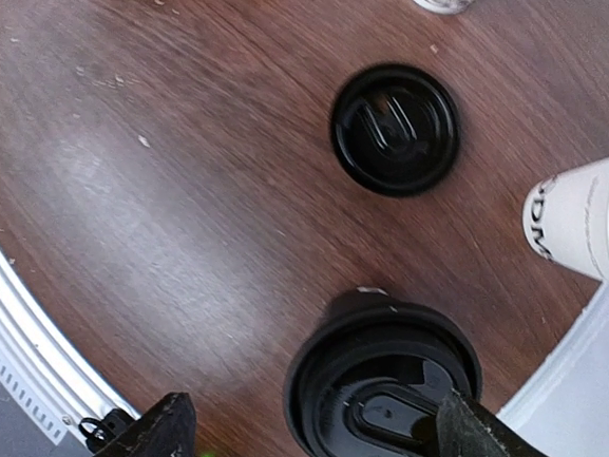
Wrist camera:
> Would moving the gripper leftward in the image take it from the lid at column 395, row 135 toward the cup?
no
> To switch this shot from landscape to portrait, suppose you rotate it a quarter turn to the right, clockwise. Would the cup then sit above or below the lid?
below
